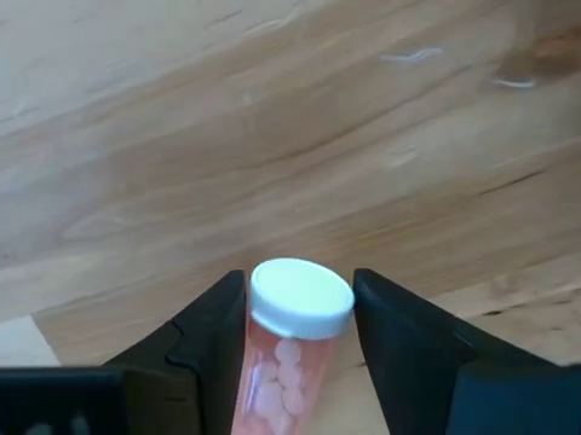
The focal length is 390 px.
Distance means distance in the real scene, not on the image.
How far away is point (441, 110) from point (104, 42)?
89mm

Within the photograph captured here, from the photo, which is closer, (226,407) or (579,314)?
(226,407)

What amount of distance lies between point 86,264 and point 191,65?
6.7cm

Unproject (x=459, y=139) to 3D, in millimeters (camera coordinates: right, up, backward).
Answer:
(46, 21, -109)

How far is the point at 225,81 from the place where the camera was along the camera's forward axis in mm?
101

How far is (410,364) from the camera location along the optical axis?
7.5 cm

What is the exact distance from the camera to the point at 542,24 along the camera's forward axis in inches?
3.96

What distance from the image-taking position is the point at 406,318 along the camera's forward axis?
3.01 inches

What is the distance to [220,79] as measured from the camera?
101 millimetres

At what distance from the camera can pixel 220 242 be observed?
0.379 feet

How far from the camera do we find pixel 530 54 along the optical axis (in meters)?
0.10

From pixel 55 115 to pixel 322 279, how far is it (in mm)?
83

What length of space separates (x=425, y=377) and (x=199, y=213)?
7.2 centimetres

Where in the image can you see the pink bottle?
[292,344]

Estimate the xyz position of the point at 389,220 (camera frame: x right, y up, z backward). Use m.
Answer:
(0.028, -0.001, -0.116)

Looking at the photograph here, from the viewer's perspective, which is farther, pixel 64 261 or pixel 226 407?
pixel 64 261

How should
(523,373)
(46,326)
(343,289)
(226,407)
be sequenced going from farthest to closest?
(46,326), (343,289), (226,407), (523,373)

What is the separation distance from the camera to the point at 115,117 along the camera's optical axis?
102 mm
